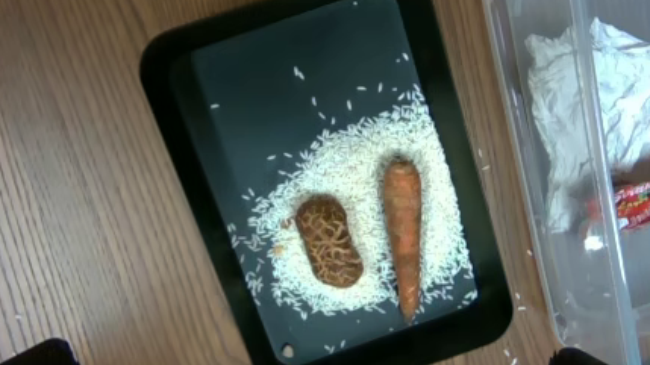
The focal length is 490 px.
Prompt: Is pixel 341,240 less than 0.8 m from the camera?
A) No B) Yes
Response: B

Prompt: camera to pixel 117,184 distance pls
A) 0.951 m B) 0.346 m C) 0.209 m D) 0.574 m
Response: B

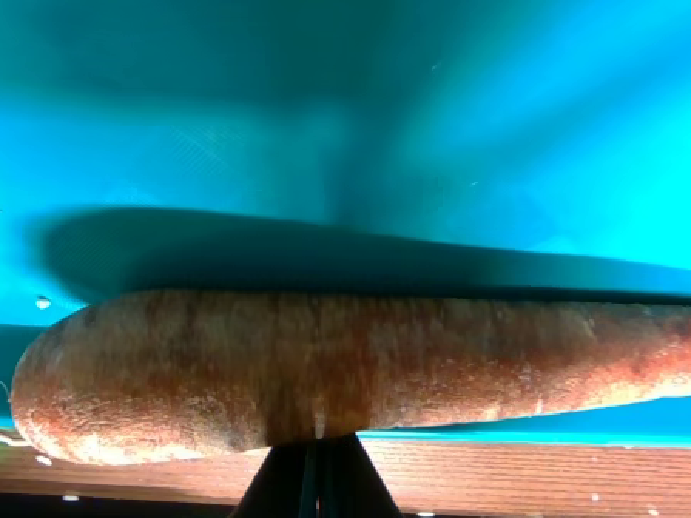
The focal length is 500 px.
Prompt: Is pixel 386,188 less than 0.11 m from the camera?
A) Yes B) No
Response: A

Prompt: camera to pixel 386,312 distance pls
A) 0.163 m B) 0.056 m C) 0.080 m D) 0.114 m
Response: C

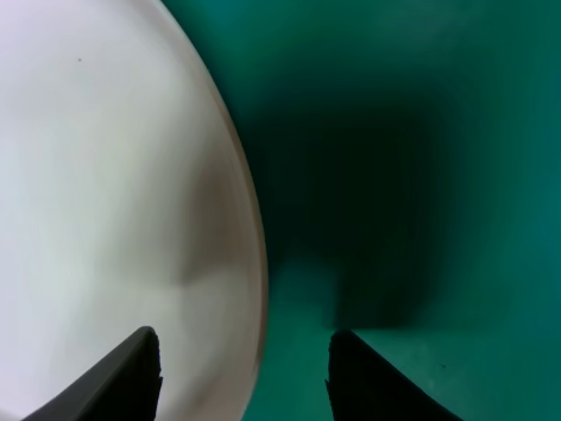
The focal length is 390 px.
Prompt: Is pixel 231,99 less than 0.2 m from the camera?
A) Yes B) No
Response: A

Prompt: camera to pixel 457,351 distance pls
A) 0.187 m B) 0.106 m
Response: B

